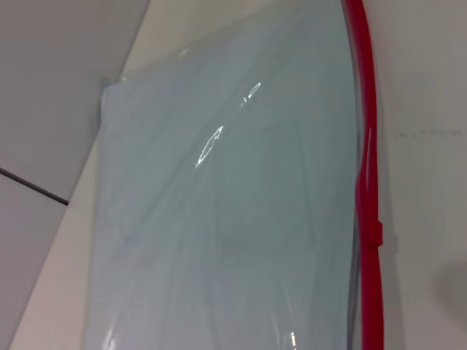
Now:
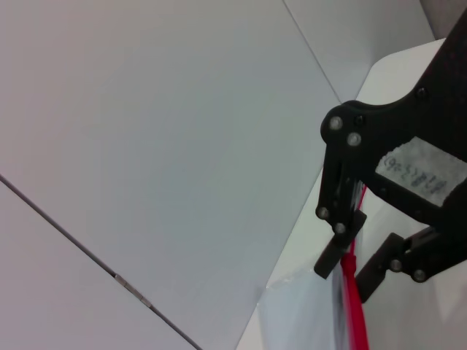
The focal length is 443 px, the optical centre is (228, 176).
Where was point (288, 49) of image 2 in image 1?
out of view
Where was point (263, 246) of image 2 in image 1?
[101, 51]
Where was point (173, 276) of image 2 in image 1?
out of view
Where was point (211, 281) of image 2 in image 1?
[28, 97]
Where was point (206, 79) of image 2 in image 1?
out of view
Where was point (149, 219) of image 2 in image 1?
out of view
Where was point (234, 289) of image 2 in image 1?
[67, 107]
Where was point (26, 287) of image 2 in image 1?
out of view
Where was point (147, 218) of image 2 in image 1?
out of view
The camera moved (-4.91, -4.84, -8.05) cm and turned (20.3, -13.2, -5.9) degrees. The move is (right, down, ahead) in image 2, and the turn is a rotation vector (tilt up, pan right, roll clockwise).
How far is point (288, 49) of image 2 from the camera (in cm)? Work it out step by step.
Match in image 1: out of view, so can't triangulate
Estimated depth ~ 55.7 cm
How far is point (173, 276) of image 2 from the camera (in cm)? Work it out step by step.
Match in image 1: out of view, so can't triangulate
Estimated depth ~ 40.4 cm
